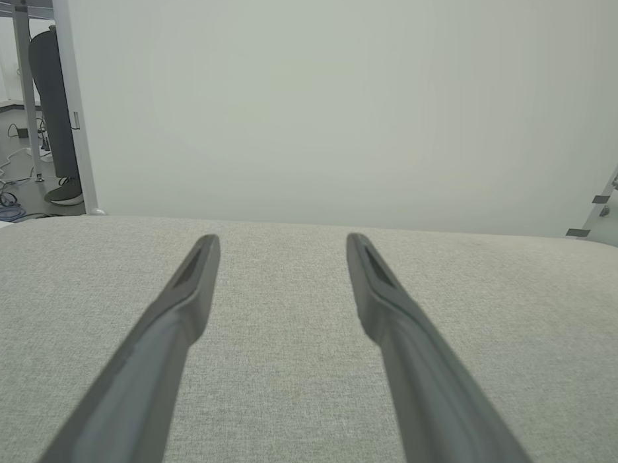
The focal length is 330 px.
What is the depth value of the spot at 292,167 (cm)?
about 69.3 centimeters

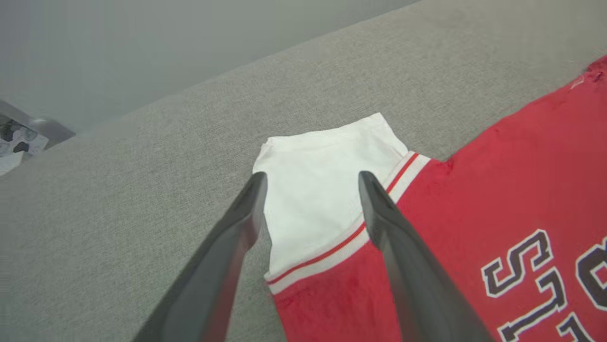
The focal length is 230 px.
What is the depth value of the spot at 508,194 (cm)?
about 19.0 centimeters

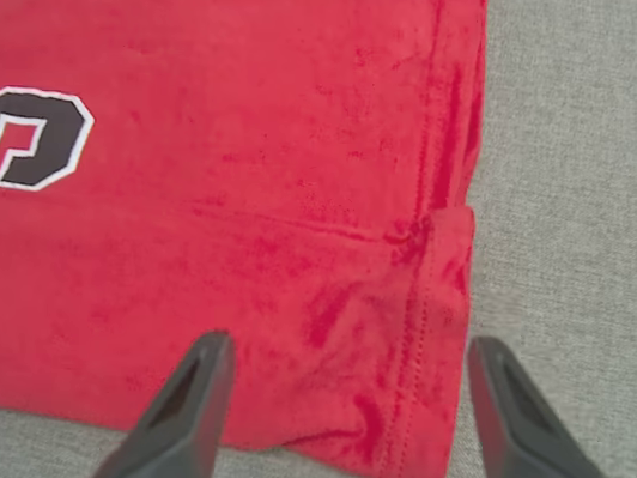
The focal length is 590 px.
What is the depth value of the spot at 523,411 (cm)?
about 8.4 centimeters

